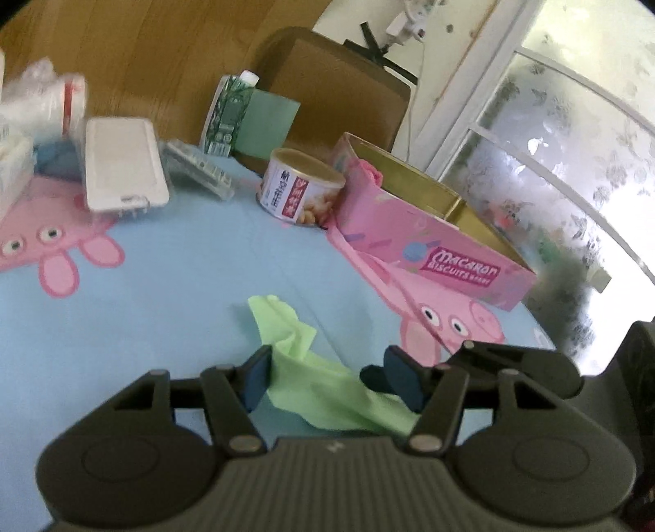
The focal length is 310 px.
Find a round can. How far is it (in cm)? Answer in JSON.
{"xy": [301, 189], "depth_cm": 28.2}
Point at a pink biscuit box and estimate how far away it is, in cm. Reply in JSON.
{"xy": [440, 241], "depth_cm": 31.9}
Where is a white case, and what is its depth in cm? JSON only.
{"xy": [123, 172], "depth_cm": 18.0}
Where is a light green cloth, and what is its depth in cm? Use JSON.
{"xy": [312, 386], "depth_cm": 13.3}
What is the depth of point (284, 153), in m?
0.30
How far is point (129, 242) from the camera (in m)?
0.17
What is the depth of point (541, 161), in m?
0.54
